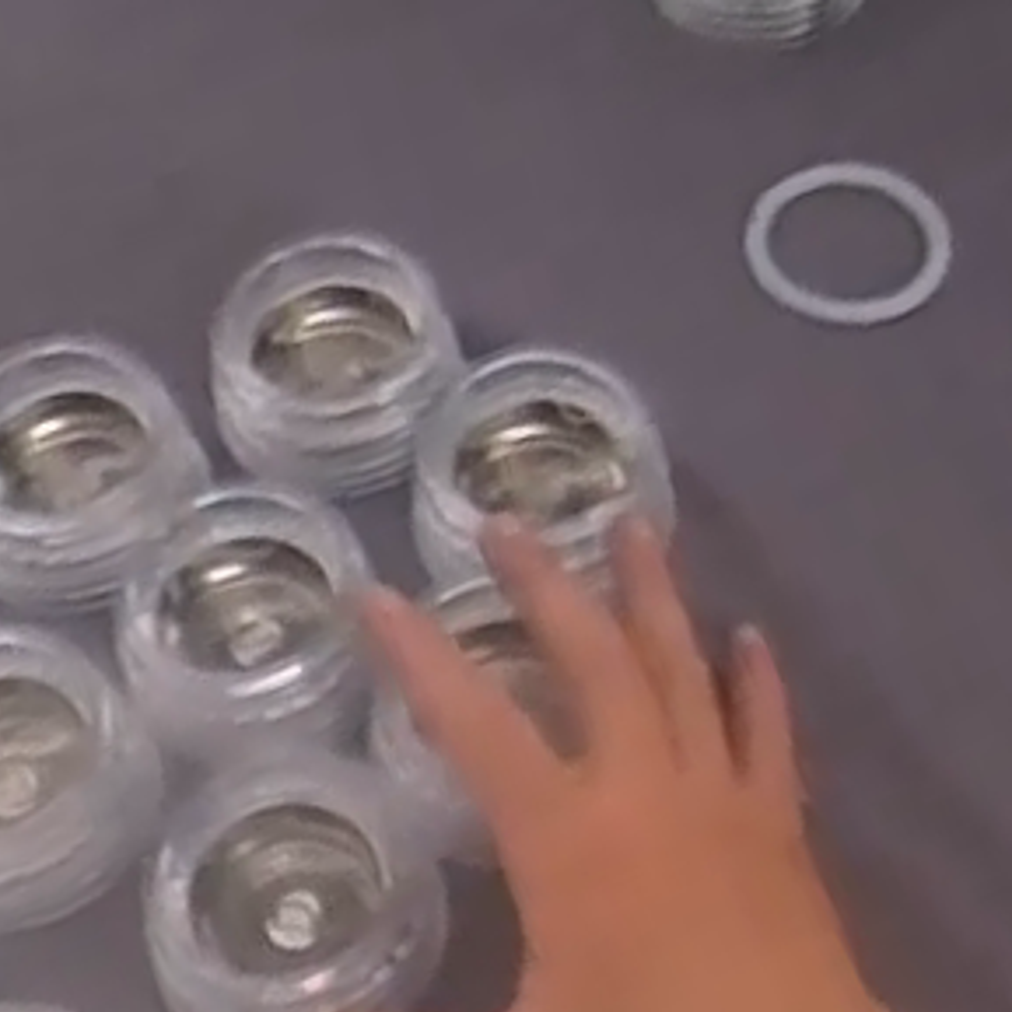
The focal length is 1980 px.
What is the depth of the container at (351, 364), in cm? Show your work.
Opposite edges: (335, 232), (335, 496)
Actual size: about 6.8 cm
Size in pixels = 496 - 232 = 264 px
Depth = focal length * actual size / size in pixels = 1980 * 6.8 / 264 = 51.0 cm
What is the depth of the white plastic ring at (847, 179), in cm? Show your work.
Opposite edges: (742, 243), (952, 243)
Actual size: about 5.8 cm
Size in pixels = 952 - 742 = 210 px
Depth = focal length * actual size / size in pixels = 1980 * 5.8 / 210 = 54.7 cm
